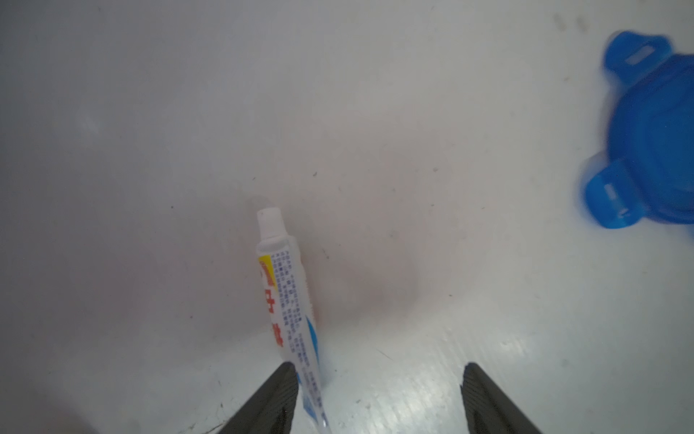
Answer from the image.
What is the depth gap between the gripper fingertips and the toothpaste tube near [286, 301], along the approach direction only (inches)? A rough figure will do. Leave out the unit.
1
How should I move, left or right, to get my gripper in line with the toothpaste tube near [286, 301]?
left
